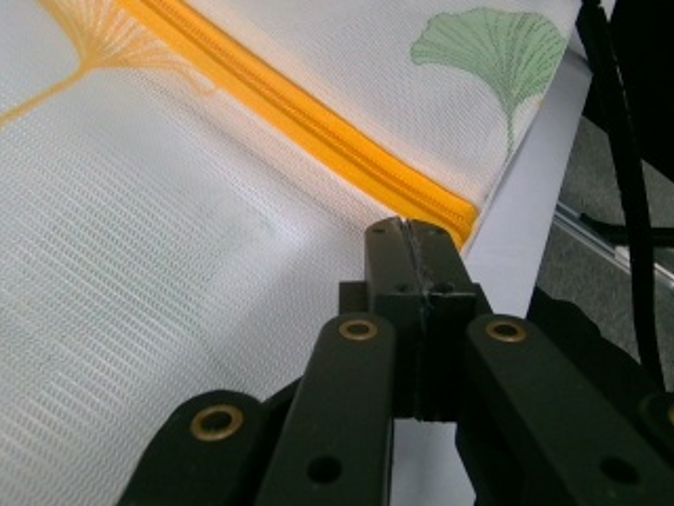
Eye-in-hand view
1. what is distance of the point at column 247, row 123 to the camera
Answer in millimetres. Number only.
118
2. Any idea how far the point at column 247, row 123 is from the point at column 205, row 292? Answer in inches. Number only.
1.8
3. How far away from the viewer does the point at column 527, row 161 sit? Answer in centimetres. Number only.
14.9
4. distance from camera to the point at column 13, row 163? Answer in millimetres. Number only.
94
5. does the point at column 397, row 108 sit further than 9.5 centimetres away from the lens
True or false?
true
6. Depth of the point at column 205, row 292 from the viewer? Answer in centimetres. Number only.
9.6
